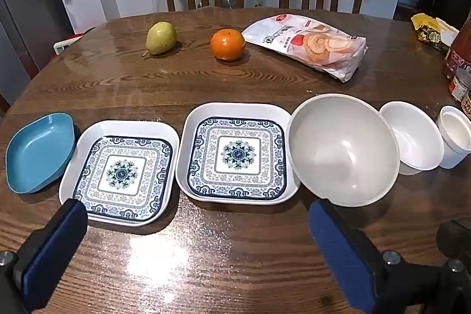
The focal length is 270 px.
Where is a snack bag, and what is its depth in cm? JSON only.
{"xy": [305, 45], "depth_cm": 41.7}
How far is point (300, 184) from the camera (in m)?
0.304
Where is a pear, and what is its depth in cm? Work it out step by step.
Position in the image: (160, 37)
Edges: (145, 38), (177, 38)
Size in the image = 177 - 145 = 32 px
True size ~ 6.0 cm
Distance from the camera = focal length * true size / size in the image = 270 * 6.0 / 32 = 50.6 cm
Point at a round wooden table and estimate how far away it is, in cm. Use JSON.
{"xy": [200, 85], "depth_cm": 43.3}
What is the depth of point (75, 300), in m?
0.226
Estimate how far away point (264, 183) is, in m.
0.306
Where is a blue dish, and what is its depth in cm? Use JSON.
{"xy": [38, 152], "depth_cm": 36.0}
